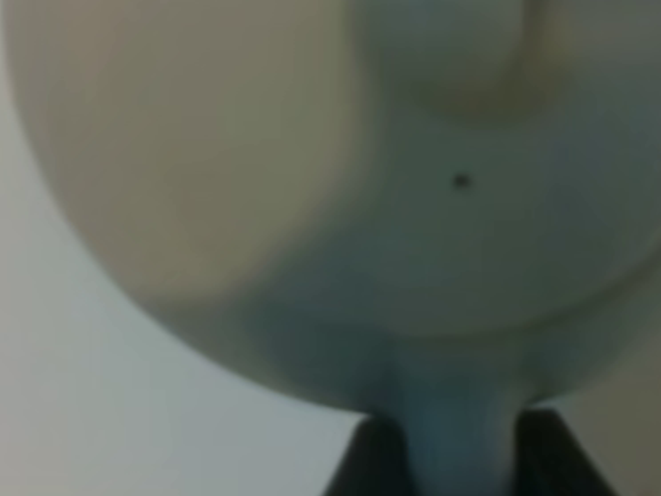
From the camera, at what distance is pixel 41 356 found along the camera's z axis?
0.236m

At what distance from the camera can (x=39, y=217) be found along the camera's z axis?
22.5 centimetres

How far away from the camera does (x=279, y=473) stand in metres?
0.261

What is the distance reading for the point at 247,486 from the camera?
0.261 m

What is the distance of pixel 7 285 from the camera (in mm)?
229

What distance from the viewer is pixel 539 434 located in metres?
0.108

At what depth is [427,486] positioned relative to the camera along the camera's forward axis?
0.108 meters

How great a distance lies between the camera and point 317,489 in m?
0.265
